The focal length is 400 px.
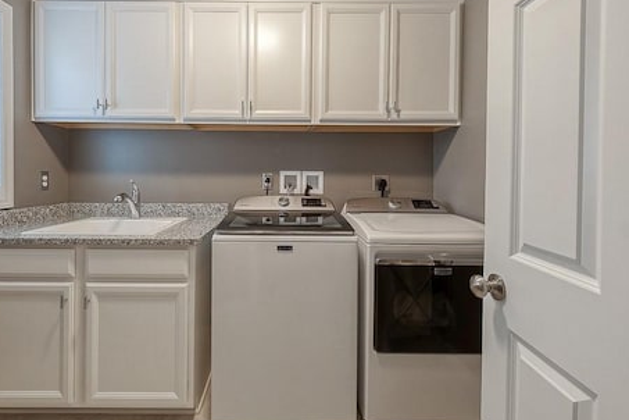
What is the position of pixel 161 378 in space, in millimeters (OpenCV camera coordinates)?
(-688, 745, 1802)

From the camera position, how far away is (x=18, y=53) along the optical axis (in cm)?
194

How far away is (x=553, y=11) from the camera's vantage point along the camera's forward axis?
71 centimetres

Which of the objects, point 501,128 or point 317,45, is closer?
point 501,128

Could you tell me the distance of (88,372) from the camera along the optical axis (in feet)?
5.81

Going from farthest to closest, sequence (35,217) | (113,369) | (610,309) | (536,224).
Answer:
1. (35,217)
2. (113,369)
3. (536,224)
4. (610,309)

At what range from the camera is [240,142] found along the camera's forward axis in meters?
2.51

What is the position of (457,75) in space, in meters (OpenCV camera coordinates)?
(0.79, -0.75, 2.26)

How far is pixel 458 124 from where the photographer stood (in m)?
2.29

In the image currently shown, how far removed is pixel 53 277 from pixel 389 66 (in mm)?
1988

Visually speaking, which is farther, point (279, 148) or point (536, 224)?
point (279, 148)

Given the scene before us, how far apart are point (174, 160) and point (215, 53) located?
751mm

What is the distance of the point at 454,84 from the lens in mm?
2260

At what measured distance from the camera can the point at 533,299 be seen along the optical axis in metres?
0.80

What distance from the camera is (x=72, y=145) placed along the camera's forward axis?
2422 millimetres

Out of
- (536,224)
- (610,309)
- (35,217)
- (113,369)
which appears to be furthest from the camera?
(35,217)

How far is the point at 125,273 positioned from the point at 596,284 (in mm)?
1685

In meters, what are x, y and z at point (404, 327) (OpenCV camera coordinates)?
(0.38, 0.50, 1.85)

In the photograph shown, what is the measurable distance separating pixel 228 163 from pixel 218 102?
473 millimetres

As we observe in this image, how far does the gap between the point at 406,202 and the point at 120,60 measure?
1858 mm

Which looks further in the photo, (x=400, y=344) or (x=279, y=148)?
(x=279, y=148)

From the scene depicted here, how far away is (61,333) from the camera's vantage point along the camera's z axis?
174cm

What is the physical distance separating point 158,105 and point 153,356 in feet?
4.22
